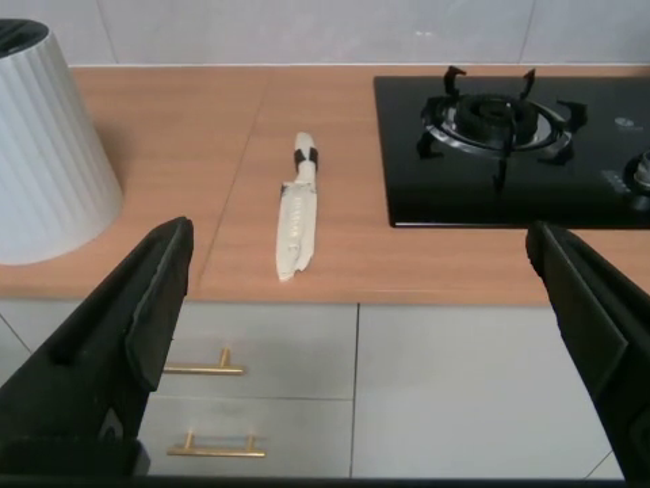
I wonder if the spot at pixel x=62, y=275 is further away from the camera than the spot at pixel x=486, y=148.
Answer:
no
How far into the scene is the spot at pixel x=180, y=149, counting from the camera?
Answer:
23.5 in
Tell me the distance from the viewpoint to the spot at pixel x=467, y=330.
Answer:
16.8 in
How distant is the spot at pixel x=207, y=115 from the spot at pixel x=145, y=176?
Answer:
6.6 in
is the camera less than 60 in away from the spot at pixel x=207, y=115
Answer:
yes
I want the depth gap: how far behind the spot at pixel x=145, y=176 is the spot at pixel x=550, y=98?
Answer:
5.0 in
